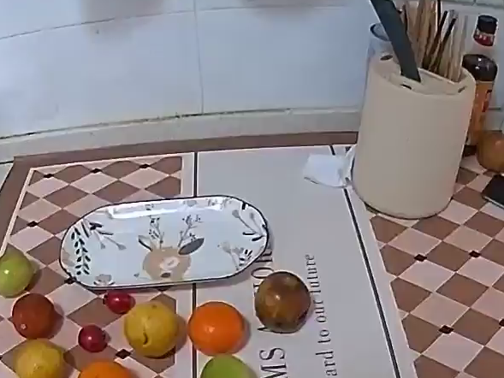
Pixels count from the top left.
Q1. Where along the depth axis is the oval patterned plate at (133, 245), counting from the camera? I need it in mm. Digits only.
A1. 707

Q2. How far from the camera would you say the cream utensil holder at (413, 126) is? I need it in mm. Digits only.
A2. 638

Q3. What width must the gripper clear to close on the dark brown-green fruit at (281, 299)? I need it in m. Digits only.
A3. 0.063

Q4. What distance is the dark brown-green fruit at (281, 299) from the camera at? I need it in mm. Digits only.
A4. 588

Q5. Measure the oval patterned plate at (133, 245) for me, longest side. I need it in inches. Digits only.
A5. 11.0

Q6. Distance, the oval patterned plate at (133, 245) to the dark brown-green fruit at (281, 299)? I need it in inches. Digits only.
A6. 9.4

